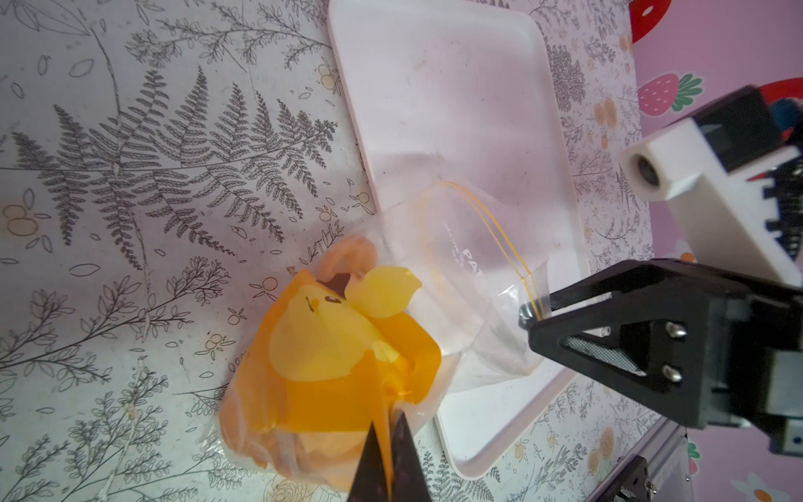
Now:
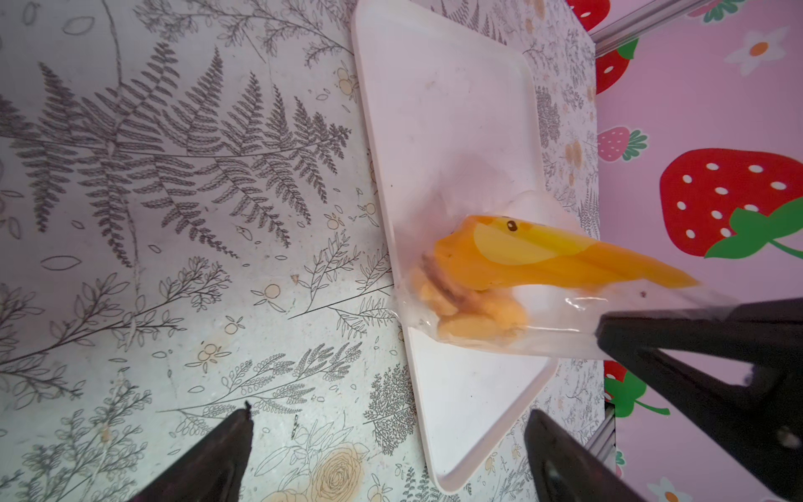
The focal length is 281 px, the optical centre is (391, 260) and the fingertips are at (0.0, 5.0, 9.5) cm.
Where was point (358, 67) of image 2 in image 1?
[337, 60]
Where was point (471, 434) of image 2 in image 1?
[494, 420]
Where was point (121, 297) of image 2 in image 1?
[135, 295]
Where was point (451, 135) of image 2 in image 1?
[447, 113]
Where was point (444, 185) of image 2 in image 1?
[444, 166]
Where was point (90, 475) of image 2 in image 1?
[123, 447]
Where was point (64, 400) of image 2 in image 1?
[97, 384]
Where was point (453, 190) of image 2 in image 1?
[455, 171]
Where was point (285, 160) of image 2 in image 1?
[273, 161]
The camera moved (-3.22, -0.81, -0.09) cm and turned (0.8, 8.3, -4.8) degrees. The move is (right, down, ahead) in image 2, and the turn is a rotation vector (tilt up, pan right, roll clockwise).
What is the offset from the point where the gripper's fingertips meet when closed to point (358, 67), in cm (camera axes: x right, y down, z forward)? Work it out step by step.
Same point in image 1: (337, 60)
Lens distortion: small
Without the rotation = (337, 60) rotated by (-0.8, -8.3, 4.8) degrees = (312, 53)
Disparity in x = 312 - 358 = -46 px
Pixels from centre = 312 - 391 = -79 px
Depth = (focal length × move right - pixels from centre × move ahead) / disparity = (281 × (-3.22) - (-79) × (-0.09)) / (-46) = (-904.82 - 7.11) / (-46) = -911.93 / (-46) = 19.8 cm
Right of the camera ≈ -2.3 cm
Down from the camera ≈ -12.8 cm
Offset = (right, down, depth) - fingertips = (-2.3, -12.8, 19.8) - (0.0, 5.0, 9.5) = (-2.3, -17.8, 10.3) cm
If I closed now, would that point be between the fingertips? no
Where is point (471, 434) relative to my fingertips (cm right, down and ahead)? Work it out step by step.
Same point in image 1: (494, 420)
Lens distortion: small
Without the rotation = (494, 420) rotated by (-0.8, -8.3, 4.8) degrees = (437, 425)
Disparity in x = 437 - 471 = -34 px
Pixels from centre = 437 - 391 = 46 px
Depth = (focal length × move right - pixels from centre × move ahead) / disparity = (281 × (-3.22) - 46 × (-0.09)) / (-34) = (-904.82 - (-4.14)) / (-34) = -900.68 / (-34) = 26.5 cm
Right of the camera ≈ 7.5 cm
Down from the camera ≈ 15.4 cm
Offset = (right, down, depth) - fingertips = (7.5, 15.4, 26.5) - (0.0, 5.0, 9.5) = (7.5, 10.4, 17.0) cm
If I closed now, would that point be between the fingertips? no
